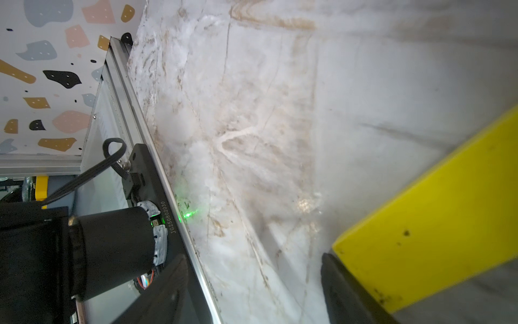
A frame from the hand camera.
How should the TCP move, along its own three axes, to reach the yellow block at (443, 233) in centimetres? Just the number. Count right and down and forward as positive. (6.5, -3.9, -1.6)
